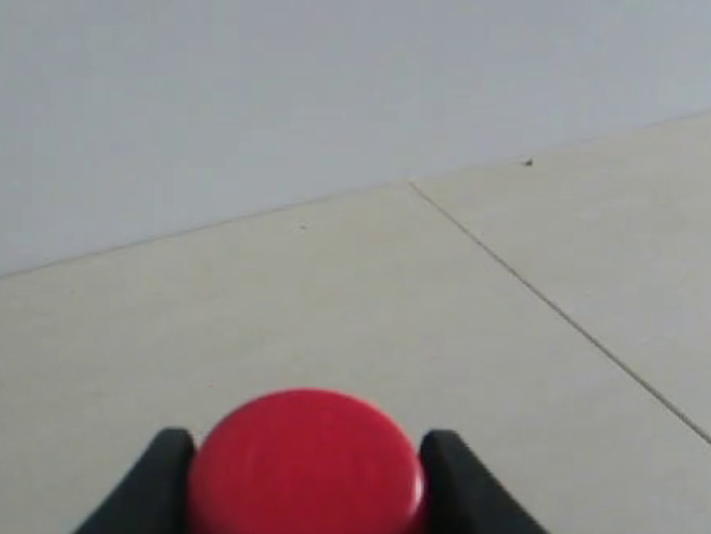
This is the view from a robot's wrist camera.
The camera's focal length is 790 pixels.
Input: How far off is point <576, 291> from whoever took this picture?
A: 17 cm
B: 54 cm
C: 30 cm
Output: B
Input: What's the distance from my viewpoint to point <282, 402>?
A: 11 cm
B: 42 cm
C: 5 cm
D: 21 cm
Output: A
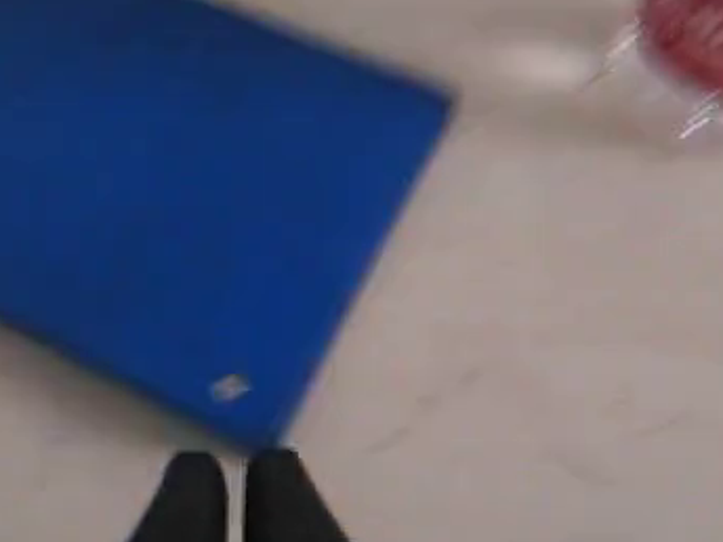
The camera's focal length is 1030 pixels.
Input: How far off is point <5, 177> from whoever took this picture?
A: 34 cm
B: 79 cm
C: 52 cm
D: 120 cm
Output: A
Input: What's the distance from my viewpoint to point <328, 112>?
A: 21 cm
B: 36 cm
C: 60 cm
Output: B
